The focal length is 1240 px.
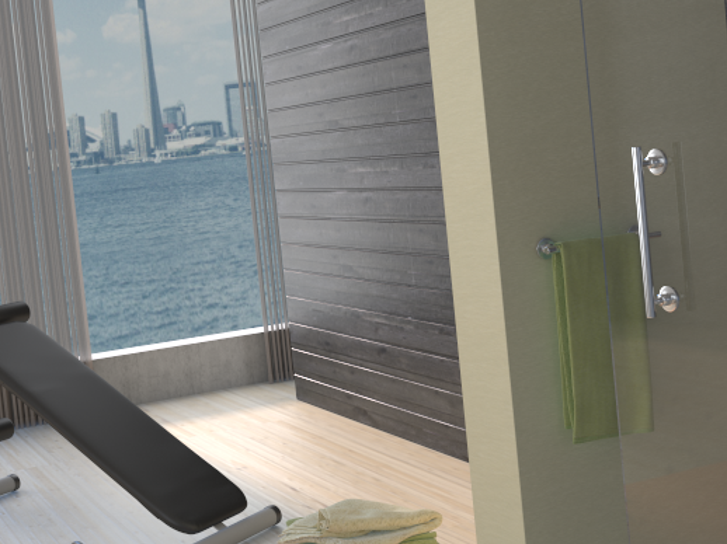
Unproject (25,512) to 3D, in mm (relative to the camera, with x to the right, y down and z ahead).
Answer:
(-1219, 872, 4450)

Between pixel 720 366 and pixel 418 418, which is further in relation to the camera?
pixel 418 418

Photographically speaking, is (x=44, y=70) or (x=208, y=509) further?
(x=44, y=70)

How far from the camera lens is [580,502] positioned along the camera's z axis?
9.13 ft

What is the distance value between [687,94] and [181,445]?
2.46m

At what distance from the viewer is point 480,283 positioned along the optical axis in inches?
108

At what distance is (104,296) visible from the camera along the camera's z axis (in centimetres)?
3580

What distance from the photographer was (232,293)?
35.6 meters

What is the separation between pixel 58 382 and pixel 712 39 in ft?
9.02

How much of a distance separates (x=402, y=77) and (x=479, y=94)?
209 cm

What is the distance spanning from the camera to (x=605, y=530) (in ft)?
9.24

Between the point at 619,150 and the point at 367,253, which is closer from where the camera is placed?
the point at 619,150

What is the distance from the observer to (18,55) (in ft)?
18.9

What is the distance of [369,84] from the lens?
4.92 metres

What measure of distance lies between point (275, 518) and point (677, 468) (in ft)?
6.51

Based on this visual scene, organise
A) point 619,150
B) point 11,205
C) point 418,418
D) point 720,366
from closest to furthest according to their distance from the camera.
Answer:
1. point 720,366
2. point 619,150
3. point 418,418
4. point 11,205

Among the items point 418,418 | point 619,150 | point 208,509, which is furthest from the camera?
point 418,418

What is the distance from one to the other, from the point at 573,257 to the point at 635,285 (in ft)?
1.15

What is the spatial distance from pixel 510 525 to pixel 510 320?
453 mm

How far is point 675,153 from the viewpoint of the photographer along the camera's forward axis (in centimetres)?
218

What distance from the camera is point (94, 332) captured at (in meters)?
35.9

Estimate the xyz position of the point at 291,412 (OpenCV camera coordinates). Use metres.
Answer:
(-0.33, 0.64, 5.73)

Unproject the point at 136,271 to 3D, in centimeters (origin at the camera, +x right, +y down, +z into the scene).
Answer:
(-656, -1, 3565)
